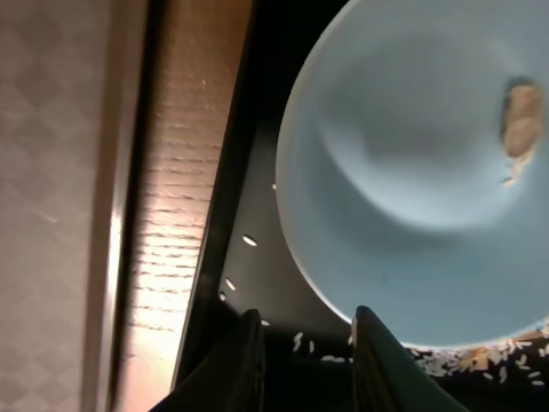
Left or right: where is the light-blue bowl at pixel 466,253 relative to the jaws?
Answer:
Right
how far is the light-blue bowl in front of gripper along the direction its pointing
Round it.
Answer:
6 centimeters
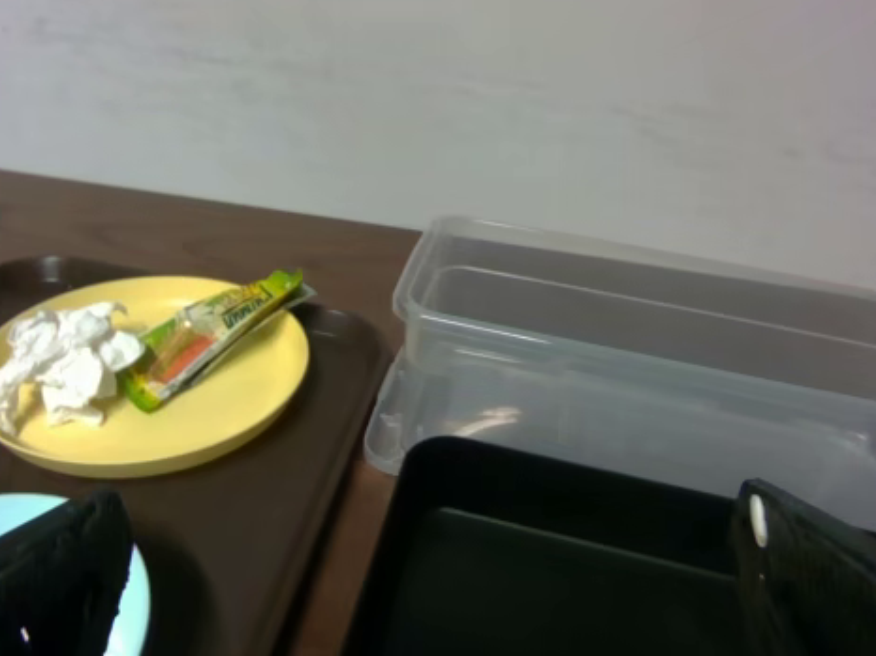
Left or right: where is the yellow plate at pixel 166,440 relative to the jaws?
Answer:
Left
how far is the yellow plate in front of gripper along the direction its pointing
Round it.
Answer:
19 centimeters
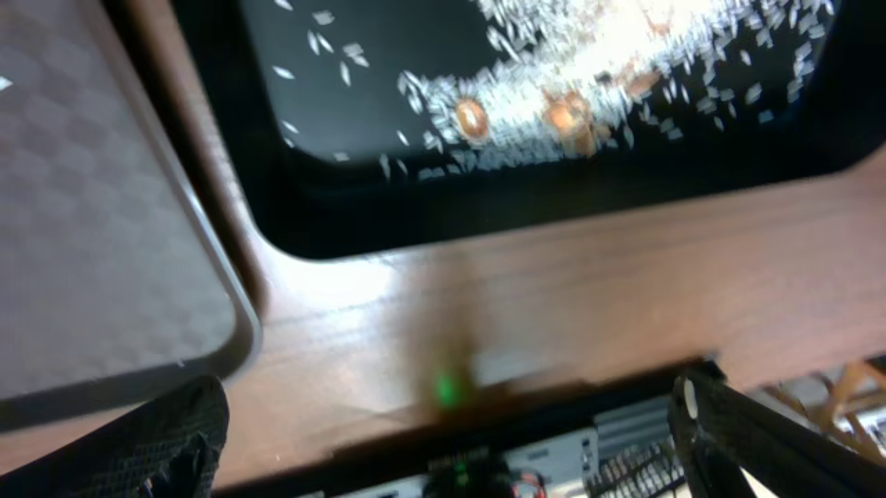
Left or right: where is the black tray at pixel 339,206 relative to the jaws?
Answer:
Left
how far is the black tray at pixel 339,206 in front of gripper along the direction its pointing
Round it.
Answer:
12 centimeters
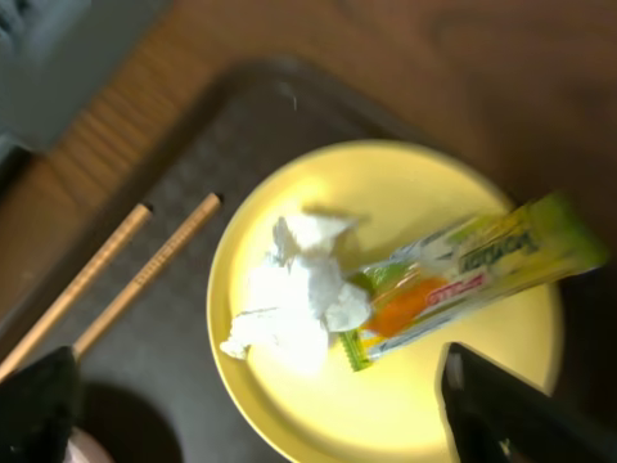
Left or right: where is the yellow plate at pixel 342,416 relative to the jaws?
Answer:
Right
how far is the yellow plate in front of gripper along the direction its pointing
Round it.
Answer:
9 centimeters
